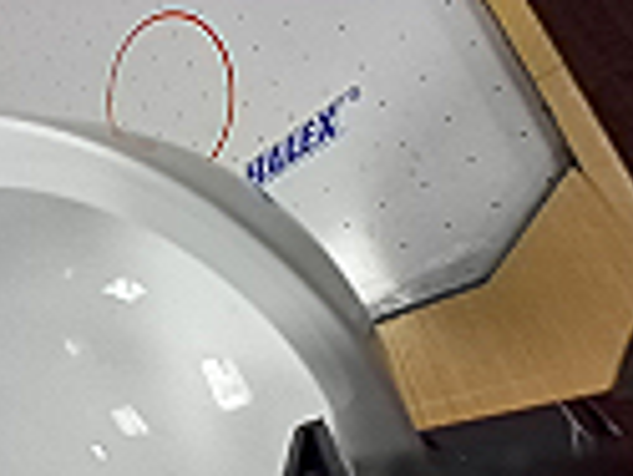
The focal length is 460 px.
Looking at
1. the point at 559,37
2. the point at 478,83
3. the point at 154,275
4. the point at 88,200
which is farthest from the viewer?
the point at 559,37

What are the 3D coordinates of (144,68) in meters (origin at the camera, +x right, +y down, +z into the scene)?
(-0.127, -0.126, 0.329)

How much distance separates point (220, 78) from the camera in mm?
300

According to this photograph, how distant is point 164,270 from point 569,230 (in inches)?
6.88

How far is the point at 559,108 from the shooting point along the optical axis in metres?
0.206

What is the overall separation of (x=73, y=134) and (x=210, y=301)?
6.9cm

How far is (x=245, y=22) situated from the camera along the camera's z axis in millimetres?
285

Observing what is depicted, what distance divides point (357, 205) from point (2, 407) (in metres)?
0.194

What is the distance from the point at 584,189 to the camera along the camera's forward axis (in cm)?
20.8

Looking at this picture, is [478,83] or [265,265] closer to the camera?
[265,265]

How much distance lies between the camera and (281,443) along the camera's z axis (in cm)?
14.1

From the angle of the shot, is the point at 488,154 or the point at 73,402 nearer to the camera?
the point at 73,402

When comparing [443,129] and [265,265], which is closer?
[265,265]

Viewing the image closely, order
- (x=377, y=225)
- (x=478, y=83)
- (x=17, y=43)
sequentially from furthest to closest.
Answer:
1. (x=17, y=43)
2. (x=377, y=225)
3. (x=478, y=83)

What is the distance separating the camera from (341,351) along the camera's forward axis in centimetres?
9.4

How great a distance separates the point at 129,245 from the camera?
13.7 centimetres

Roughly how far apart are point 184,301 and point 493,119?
0.572 feet

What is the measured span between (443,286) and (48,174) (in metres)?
0.208

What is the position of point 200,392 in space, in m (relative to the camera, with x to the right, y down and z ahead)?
(-0.040, 0.053, 0.154)

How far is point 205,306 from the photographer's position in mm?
143

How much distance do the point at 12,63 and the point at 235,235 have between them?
44.1 cm

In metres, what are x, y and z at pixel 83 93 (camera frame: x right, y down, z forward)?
(-0.192, -0.120, 0.363)

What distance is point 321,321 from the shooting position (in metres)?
0.093
